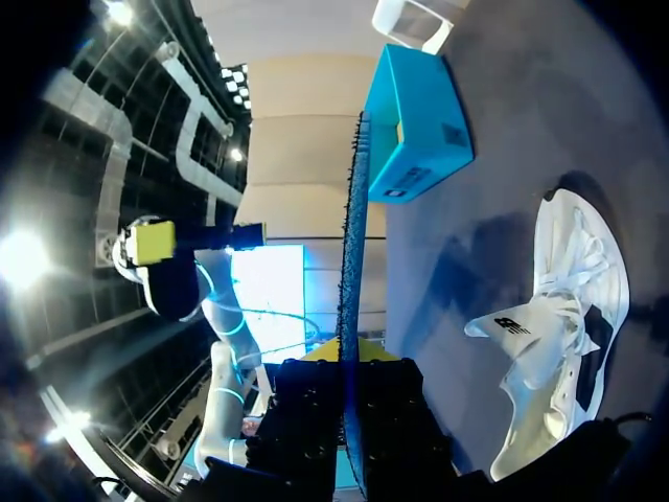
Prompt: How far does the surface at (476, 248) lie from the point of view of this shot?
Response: approx. 34.1 cm

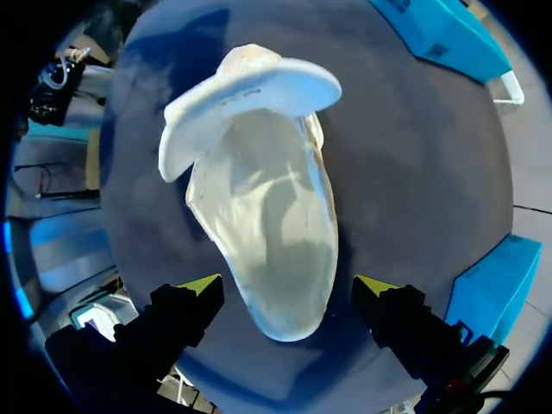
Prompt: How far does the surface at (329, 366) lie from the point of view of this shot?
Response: approx. 23.9 cm

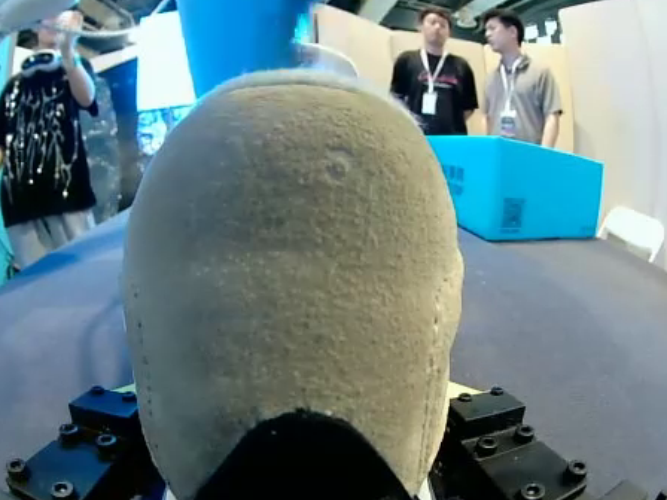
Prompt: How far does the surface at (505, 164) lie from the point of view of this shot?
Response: approx. 36.3 cm

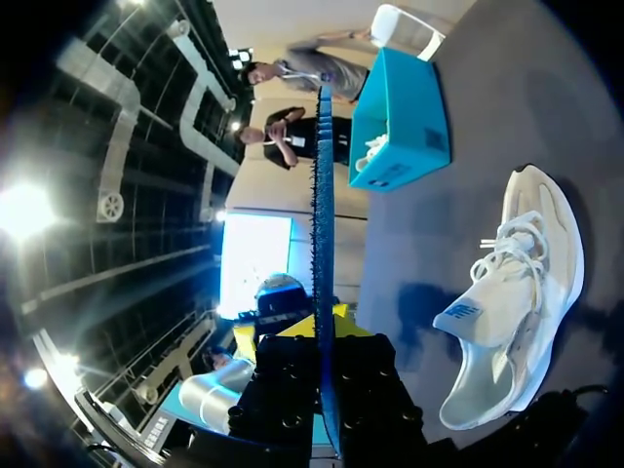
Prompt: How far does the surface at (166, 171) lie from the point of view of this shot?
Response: approx. 352.5 cm

